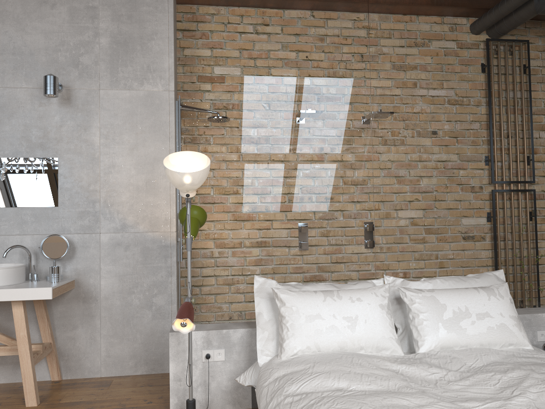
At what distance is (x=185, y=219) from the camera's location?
2675 mm

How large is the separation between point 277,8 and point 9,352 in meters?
3.03

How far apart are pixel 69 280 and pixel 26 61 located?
1721 mm

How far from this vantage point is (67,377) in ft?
11.8

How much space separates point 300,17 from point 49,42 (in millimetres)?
1970

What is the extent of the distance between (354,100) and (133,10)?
1927mm

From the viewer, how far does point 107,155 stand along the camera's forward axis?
370cm

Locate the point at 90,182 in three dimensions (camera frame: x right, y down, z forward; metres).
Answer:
(-1.41, -0.17, 3.67)

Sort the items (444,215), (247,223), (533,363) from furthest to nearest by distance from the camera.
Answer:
(444,215), (247,223), (533,363)

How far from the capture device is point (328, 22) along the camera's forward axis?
3345 millimetres

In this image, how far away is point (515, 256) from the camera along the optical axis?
347 cm

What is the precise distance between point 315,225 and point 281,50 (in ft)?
4.07

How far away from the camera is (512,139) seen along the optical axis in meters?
3.51

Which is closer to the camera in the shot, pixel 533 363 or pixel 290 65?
pixel 533 363

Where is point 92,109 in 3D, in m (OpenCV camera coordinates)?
(-1.41, -0.74, 3.70)

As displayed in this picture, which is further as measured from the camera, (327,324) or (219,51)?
(219,51)

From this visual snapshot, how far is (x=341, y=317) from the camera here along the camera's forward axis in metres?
2.65

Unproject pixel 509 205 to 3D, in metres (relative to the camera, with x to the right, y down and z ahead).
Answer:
(1.75, 0.01, 3.48)

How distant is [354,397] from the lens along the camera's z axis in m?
1.99

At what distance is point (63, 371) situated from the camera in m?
3.59

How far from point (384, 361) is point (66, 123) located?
2.88 metres

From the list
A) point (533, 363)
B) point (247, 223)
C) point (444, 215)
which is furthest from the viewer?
point (444, 215)
